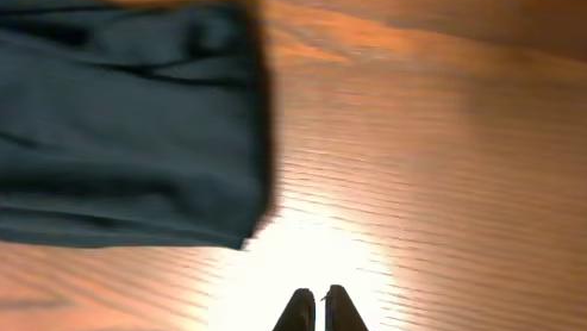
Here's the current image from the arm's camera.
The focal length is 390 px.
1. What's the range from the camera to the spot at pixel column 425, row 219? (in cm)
around 19.9 cm
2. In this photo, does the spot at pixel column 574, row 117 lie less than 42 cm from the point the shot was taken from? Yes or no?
yes
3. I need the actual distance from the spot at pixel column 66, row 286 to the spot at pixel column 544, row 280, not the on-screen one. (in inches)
around 11.7 in
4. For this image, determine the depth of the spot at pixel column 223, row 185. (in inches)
around 9.0 in
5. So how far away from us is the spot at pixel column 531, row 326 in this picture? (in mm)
around 189 mm
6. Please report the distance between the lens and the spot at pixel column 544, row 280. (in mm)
around 185 mm
